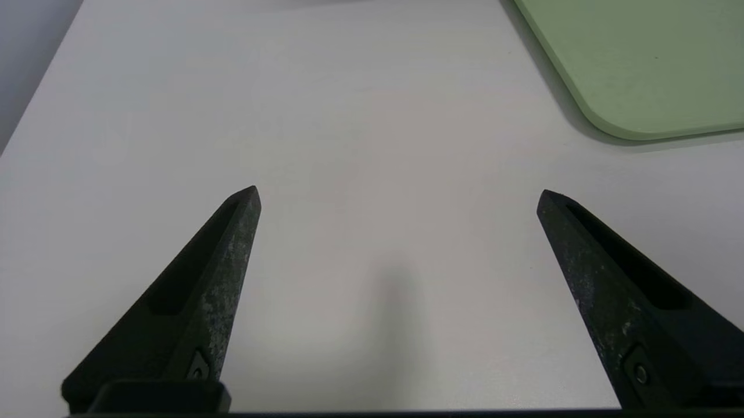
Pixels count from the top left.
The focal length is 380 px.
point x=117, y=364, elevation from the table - 13.2 centimetres.
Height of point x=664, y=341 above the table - 12.2 centimetres.
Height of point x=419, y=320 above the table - 0.0 centimetres.
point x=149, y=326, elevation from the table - 12.9 centimetres.
